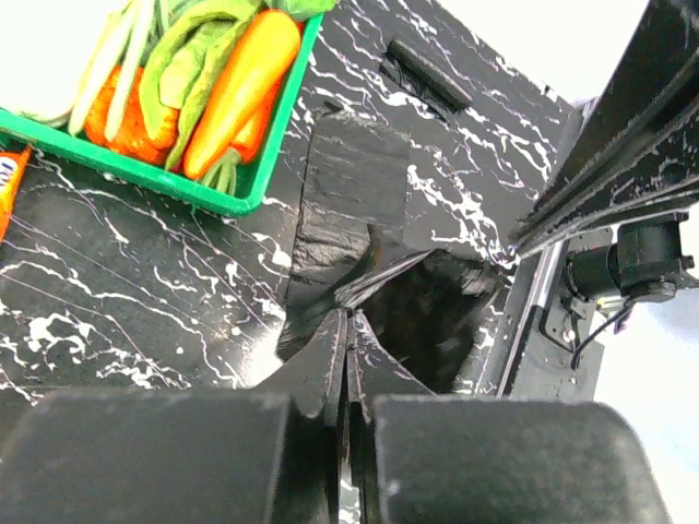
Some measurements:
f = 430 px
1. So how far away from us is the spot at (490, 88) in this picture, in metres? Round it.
That's 0.57 m.
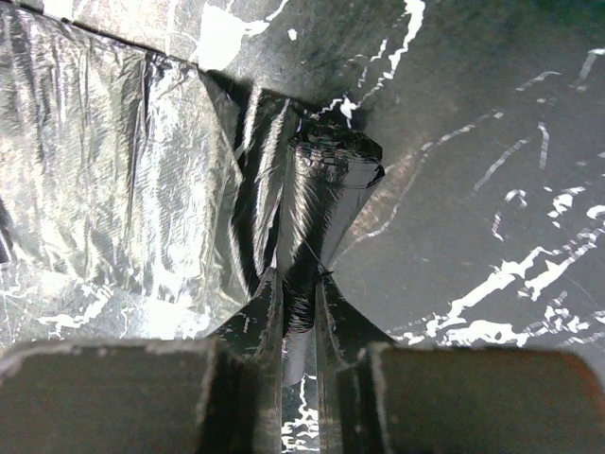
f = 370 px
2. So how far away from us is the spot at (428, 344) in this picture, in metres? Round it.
That's 0.19 m.
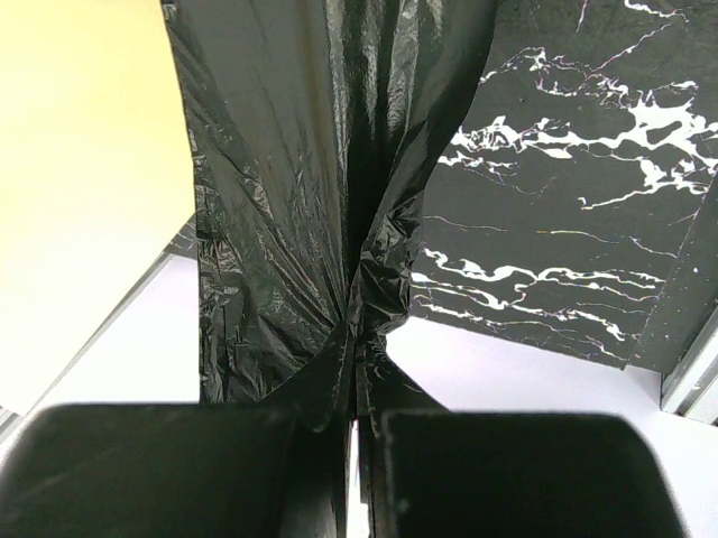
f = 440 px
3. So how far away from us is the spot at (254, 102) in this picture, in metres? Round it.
That's 0.17 m.
